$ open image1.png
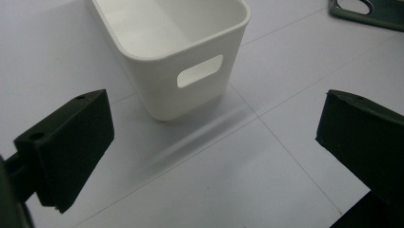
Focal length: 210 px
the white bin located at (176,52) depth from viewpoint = 13 cm
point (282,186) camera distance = 18 cm
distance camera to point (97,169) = 18 cm
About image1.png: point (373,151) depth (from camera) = 6 cm
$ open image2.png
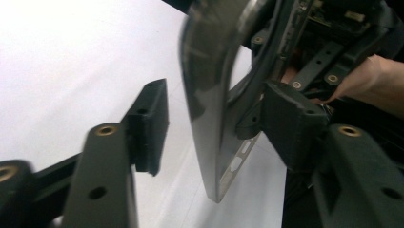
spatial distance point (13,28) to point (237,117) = 34 cm
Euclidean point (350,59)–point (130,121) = 14 cm
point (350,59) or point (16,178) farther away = point (350,59)
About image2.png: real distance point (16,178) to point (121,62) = 28 cm
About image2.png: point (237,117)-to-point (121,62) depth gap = 18 cm
